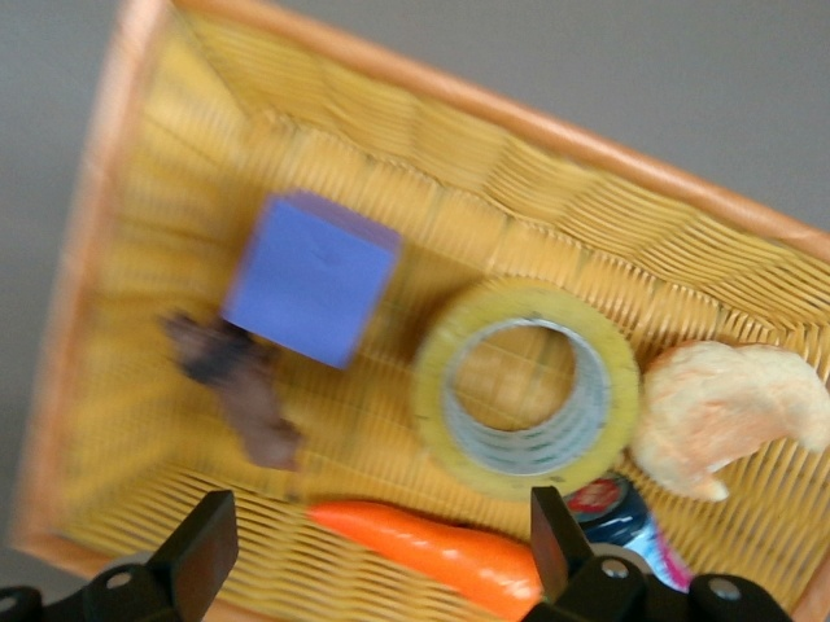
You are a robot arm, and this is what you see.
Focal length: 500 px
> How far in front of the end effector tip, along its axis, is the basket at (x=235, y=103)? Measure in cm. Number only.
10.5
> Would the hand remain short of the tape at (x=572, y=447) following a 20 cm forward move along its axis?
nope
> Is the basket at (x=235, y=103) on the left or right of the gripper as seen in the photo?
left
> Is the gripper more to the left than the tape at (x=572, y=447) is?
yep
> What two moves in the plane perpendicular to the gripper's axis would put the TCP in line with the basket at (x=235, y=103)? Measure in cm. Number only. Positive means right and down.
-8.0, -15.4
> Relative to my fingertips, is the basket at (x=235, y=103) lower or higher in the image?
higher
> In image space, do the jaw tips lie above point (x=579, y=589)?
yep
